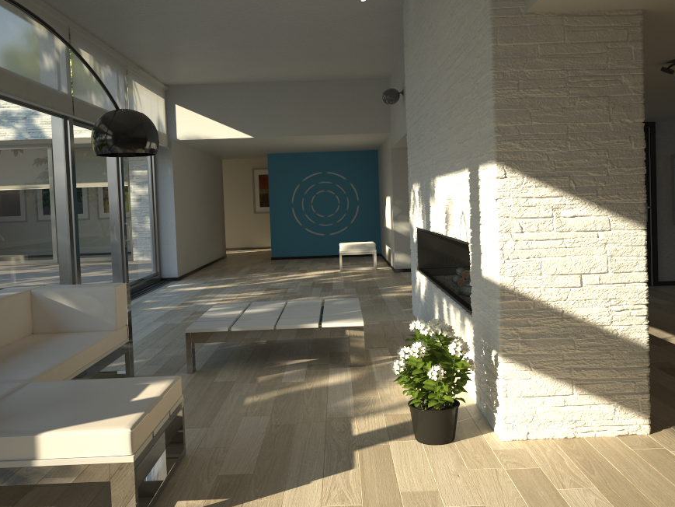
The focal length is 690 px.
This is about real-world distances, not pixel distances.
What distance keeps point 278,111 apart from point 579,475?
8725 millimetres

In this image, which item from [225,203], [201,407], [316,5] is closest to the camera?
[201,407]

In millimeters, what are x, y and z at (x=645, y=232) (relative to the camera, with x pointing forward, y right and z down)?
(3135, 1416, -95)

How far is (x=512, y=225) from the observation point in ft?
10.3

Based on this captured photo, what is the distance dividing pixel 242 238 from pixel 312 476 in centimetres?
1549

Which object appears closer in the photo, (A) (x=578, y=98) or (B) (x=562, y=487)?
(B) (x=562, y=487)

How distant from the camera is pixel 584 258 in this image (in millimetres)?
3144

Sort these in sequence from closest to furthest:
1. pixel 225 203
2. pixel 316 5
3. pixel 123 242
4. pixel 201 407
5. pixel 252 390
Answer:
pixel 201 407 → pixel 252 390 → pixel 316 5 → pixel 123 242 → pixel 225 203

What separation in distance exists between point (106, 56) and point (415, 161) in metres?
4.07

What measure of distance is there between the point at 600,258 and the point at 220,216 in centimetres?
1246

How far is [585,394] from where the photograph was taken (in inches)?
126

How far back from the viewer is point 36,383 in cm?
312

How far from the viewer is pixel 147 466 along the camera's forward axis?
3077 mm

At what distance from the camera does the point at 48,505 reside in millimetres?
2717

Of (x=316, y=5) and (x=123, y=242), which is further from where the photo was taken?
(x=123, y=242)

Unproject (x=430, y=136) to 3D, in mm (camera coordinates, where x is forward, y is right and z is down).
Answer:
(5117, 698, -875)

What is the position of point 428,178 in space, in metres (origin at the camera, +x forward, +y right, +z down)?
(5.36, 0.71, -0.59)

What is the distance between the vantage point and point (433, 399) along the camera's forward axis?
3171 millimetres

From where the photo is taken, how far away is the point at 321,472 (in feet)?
9.61

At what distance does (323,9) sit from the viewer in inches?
267

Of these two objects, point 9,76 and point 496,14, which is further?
point 9,76

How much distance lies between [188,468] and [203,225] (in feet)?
34.1

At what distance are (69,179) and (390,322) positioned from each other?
11.4 ft
